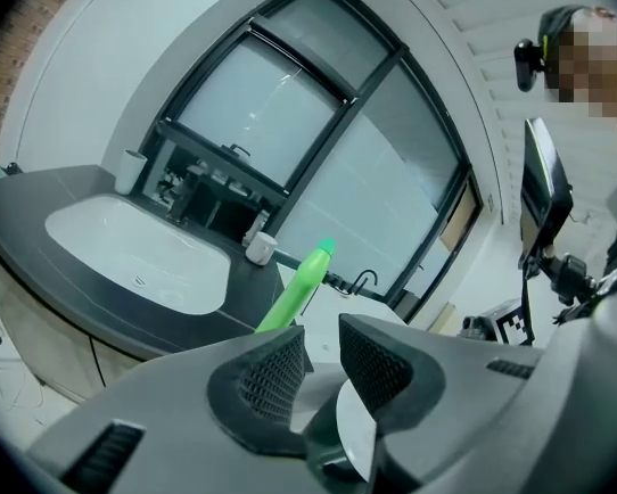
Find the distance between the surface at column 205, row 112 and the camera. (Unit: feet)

2.4 feet

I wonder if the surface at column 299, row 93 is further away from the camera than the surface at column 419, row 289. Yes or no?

No

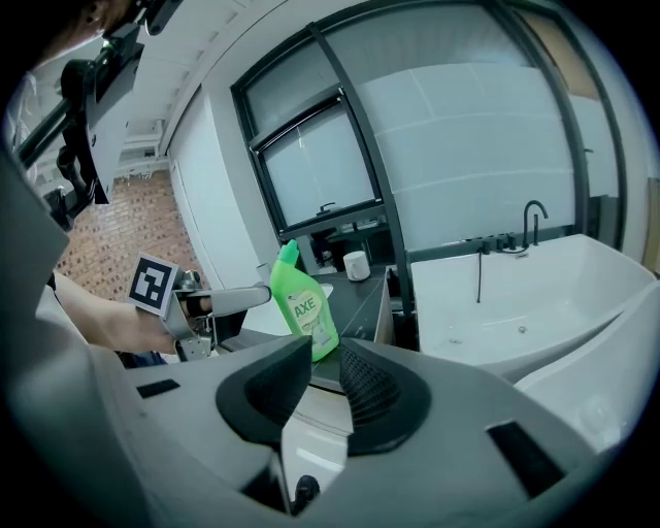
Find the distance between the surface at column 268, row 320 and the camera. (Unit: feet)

1.6 feet

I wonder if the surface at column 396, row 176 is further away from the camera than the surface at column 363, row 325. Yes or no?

Yes

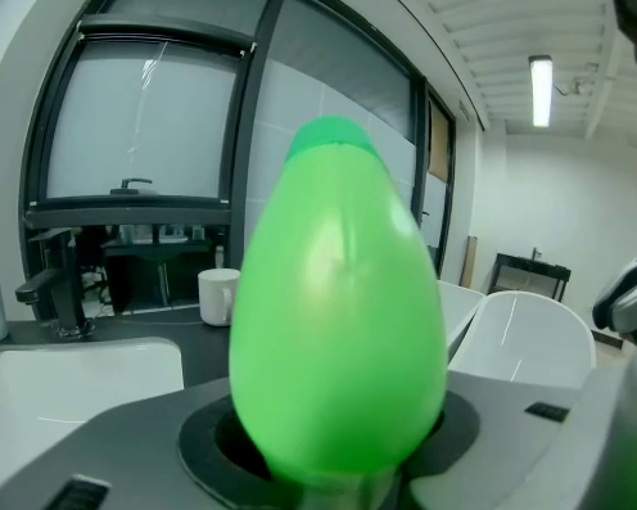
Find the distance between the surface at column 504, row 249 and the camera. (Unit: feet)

7.0 feet

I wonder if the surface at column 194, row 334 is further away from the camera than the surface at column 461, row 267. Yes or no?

No

